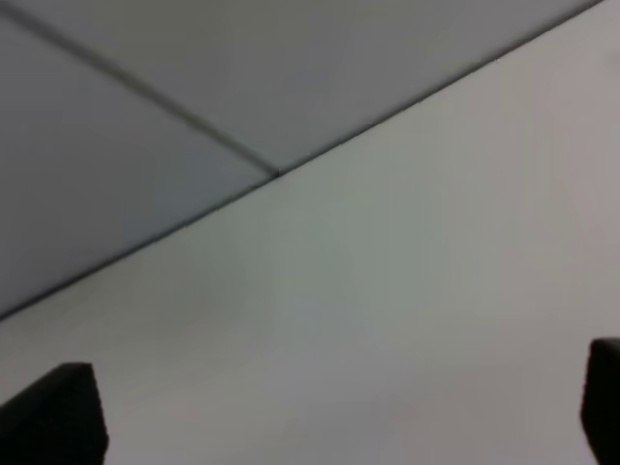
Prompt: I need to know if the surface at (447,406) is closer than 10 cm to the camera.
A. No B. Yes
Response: A. No

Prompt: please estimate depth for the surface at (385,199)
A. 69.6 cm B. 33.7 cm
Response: B. 33.7 cm

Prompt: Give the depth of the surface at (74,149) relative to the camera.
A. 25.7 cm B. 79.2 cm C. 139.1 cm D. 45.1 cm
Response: A. 25.7 cm

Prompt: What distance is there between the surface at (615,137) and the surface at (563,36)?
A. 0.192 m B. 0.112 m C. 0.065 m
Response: C. 0.065 m

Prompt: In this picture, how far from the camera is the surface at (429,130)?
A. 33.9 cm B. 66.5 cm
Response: A. 33.9 cm

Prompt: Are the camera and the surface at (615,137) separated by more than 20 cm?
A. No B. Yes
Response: B. Yes

